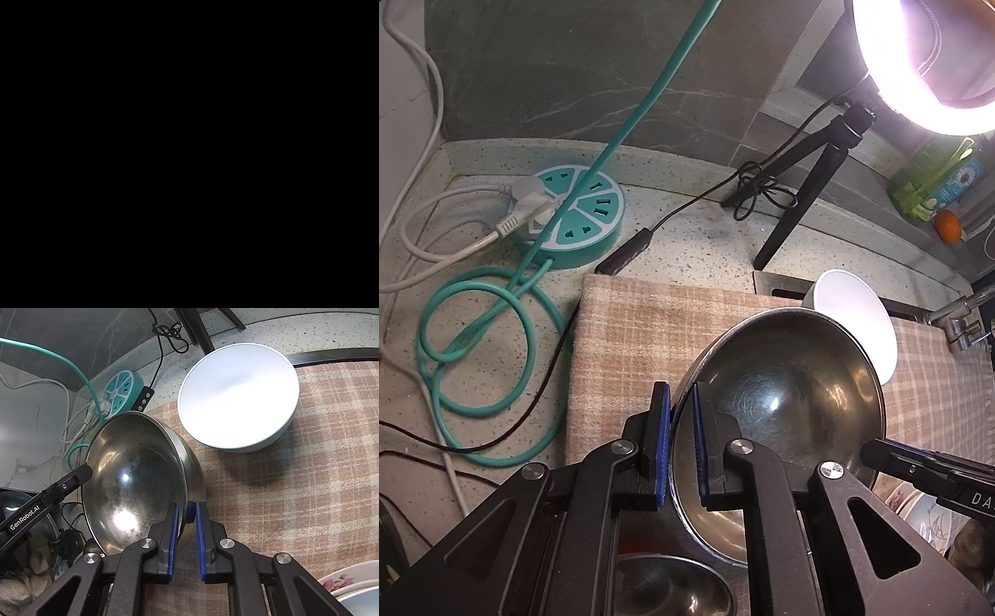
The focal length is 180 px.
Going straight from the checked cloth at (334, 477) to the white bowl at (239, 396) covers 11.7 centimetres.
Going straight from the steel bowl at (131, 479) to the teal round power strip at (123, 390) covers 22.6 centimetres.
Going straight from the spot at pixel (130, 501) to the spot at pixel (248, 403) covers 14.8 centimetres.
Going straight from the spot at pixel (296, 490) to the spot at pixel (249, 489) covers 4.7 centimetres.
